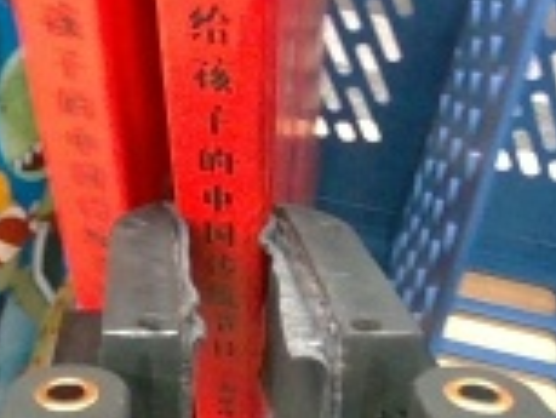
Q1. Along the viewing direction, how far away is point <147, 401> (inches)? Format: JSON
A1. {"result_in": 2.9}

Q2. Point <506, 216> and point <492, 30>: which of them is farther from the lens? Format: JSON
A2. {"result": "point <506, 216>"}

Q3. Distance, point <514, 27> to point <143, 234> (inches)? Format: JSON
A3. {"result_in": 4.9}

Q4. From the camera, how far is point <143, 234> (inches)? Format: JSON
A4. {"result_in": 3.5}

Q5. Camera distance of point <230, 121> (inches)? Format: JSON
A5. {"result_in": 3.3}

